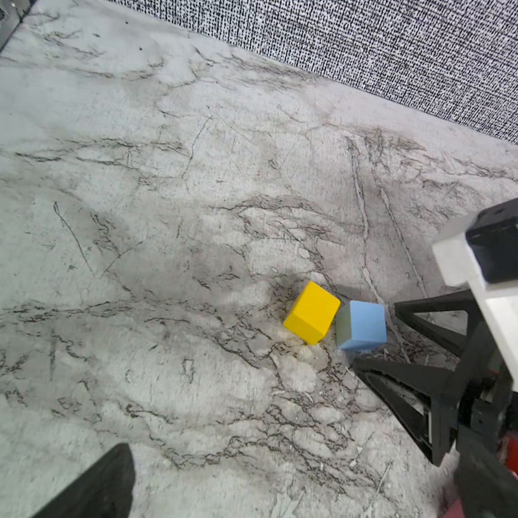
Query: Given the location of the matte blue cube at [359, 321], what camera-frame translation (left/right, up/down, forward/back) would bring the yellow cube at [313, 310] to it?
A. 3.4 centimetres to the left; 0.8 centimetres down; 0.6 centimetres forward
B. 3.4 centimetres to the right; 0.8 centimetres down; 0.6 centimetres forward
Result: B. 3.4 centimetres to the right; 0.8 centimetres down; 0.6 centimetres forward
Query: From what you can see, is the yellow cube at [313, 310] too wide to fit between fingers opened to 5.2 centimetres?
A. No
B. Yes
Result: A. No
